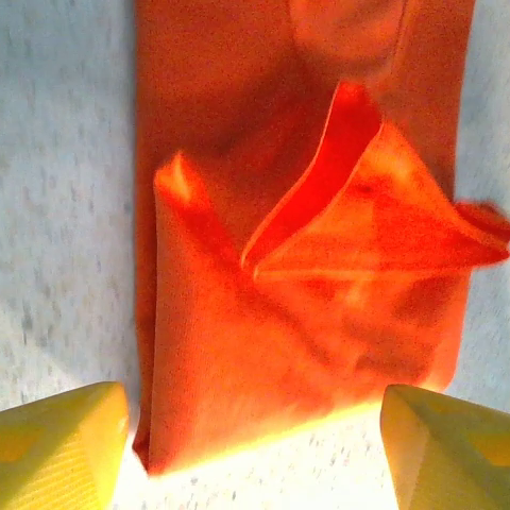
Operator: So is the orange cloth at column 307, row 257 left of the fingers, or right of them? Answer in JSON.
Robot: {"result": "right"}
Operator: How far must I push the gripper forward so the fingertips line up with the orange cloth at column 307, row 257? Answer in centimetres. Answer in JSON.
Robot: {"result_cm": 10.8}
